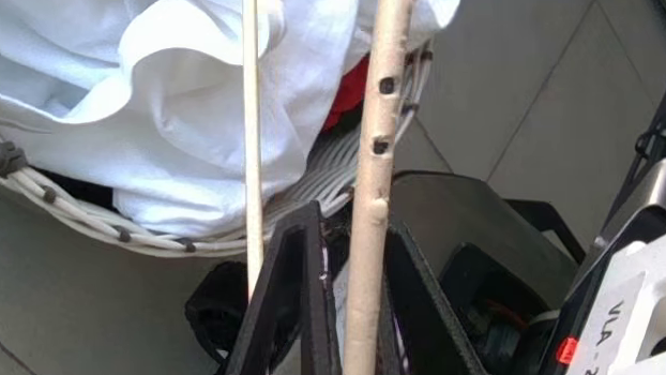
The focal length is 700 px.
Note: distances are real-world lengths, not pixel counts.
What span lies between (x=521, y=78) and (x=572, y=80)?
0.510ft

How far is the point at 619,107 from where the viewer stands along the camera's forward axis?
1.391 m

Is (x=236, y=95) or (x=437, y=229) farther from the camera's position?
(x=437, y=229)

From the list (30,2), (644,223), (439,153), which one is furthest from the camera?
(439,153)

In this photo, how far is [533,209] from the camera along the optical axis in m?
0.778

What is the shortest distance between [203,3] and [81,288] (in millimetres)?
410

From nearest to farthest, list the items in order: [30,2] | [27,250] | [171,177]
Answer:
[30,2] < [171,177] < [27,250]

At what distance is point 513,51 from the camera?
3.896 ft

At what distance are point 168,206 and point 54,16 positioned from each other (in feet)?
0.351

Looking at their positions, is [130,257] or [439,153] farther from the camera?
[439,153]

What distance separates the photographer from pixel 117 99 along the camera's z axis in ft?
1.075

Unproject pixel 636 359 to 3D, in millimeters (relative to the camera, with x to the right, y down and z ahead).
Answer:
(184, 105, 433)

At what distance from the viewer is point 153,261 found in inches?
27.68

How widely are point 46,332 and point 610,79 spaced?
3.756 ft

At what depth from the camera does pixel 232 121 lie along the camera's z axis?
1.203ft

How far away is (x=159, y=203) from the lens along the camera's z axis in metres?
0.362

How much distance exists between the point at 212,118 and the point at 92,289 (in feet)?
1.197

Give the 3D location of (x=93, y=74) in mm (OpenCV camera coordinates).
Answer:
(-116, -55, 337)

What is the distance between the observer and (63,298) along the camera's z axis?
0.634 metres

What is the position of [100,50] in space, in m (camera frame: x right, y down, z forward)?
(-0.111, -0.065, 0.331)

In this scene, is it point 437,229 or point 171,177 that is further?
point 437,229

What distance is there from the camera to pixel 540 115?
3.975 feet

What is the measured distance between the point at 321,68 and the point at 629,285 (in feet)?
0.803
